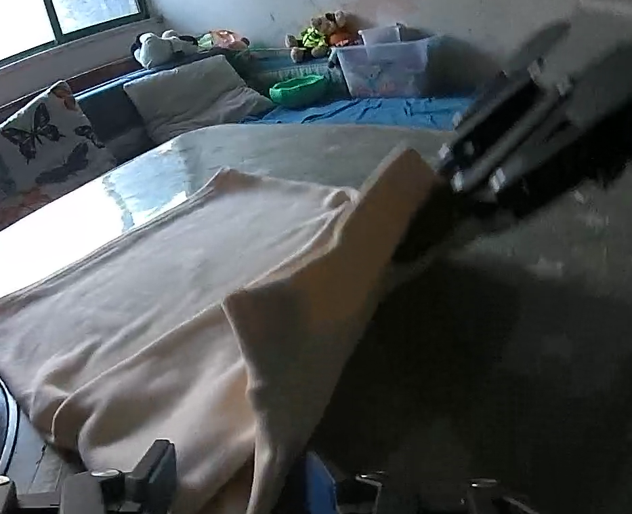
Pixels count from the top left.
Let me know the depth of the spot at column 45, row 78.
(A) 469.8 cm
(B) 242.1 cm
(B)

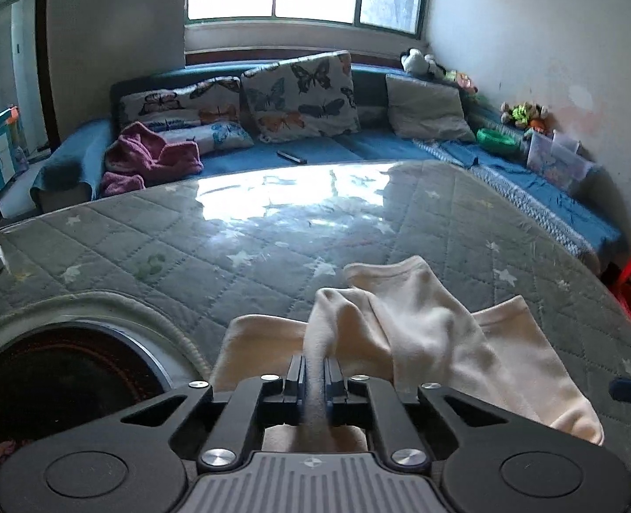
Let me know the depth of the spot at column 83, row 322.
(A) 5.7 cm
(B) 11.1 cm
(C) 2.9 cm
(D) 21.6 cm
(D)

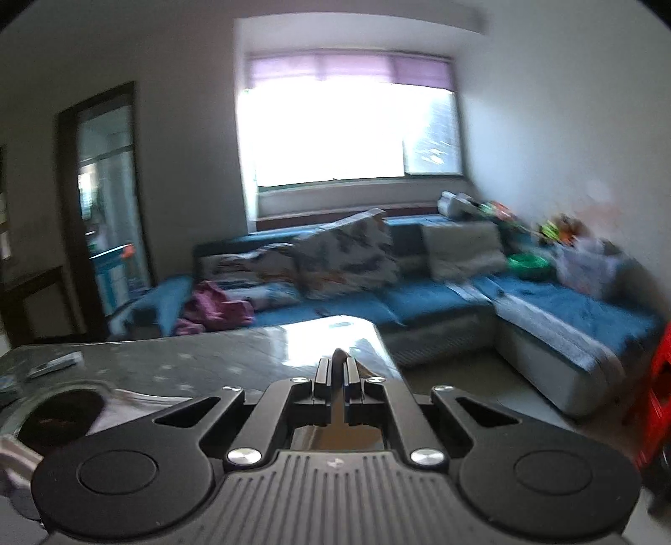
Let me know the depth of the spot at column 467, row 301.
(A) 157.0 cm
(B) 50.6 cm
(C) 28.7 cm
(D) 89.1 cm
(A)

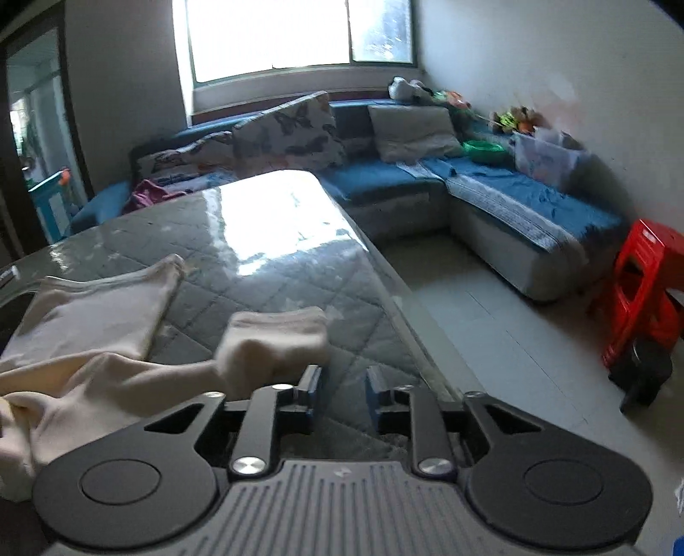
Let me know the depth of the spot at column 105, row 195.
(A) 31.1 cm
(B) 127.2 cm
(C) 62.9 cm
(B)

